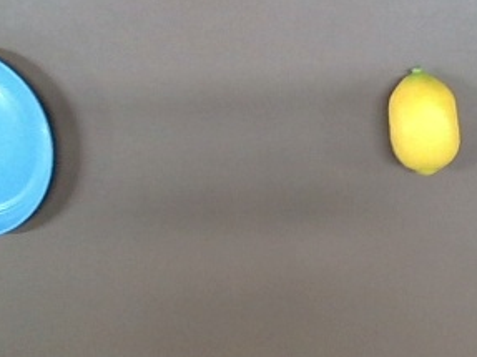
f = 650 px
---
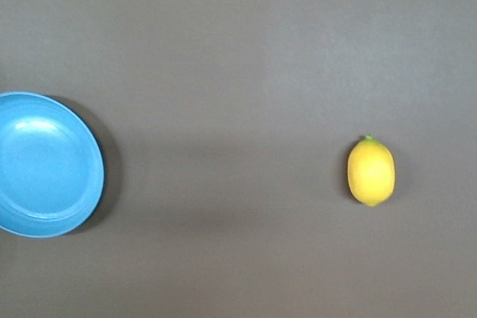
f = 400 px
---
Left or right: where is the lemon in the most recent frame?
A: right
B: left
A
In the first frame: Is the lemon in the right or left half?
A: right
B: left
A
